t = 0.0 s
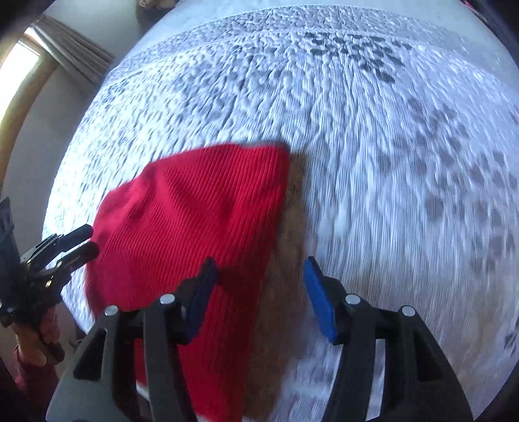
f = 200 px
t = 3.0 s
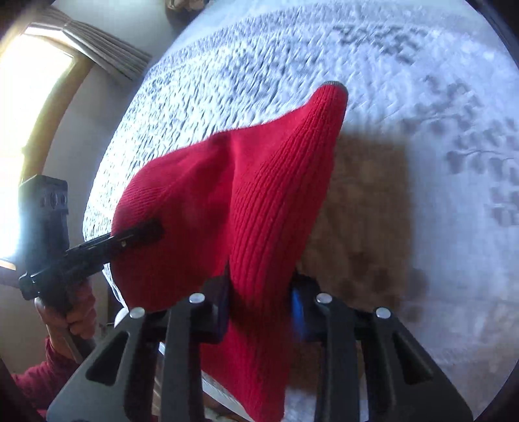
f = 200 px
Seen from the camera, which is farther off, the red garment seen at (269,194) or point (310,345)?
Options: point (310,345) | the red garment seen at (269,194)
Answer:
point (310,345)
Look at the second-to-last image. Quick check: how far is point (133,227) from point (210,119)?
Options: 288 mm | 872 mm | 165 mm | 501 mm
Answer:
165 mm
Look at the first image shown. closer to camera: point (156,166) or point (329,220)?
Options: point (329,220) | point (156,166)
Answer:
point (329,220)
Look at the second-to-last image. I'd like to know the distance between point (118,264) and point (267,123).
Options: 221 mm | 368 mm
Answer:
221 mm
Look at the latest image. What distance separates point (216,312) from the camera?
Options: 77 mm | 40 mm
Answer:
77 mm
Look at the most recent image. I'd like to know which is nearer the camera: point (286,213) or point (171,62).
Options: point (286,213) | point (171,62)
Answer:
point (286,213)
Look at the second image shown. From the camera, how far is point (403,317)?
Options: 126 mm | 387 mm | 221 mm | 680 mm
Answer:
126 mm
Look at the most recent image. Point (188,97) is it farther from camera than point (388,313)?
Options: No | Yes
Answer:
Yes
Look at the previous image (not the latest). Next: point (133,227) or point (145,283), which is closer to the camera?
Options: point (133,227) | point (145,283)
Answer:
point (145,283)
